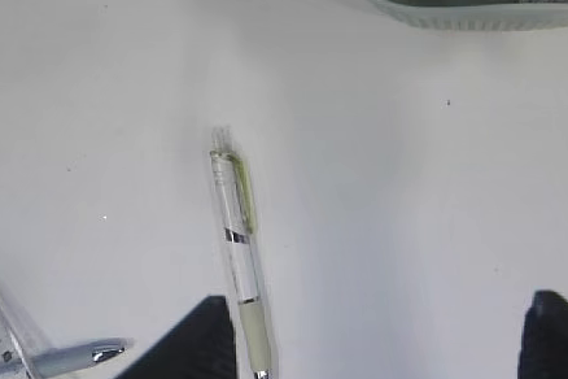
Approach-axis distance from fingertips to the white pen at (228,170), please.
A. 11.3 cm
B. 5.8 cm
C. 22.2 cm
C
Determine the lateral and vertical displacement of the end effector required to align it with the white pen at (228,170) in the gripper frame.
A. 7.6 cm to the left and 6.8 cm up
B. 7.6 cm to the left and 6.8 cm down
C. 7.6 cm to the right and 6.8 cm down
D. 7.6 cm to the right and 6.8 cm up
B
